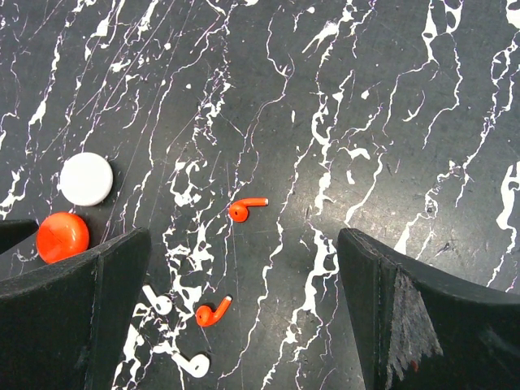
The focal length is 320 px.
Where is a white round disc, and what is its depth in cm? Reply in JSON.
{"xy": [87, 176], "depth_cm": 28.9}
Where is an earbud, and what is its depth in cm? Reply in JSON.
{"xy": [239, 213], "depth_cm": 25.7}
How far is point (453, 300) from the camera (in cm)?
6.4
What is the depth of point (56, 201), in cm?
31.2
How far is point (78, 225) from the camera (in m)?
0.285
